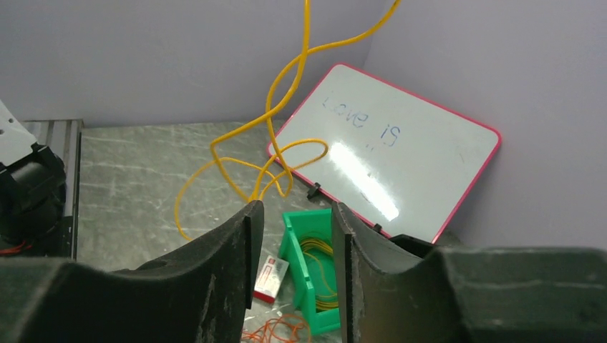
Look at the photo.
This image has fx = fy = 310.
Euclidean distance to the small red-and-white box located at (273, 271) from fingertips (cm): 38.2
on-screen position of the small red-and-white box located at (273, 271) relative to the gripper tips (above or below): below
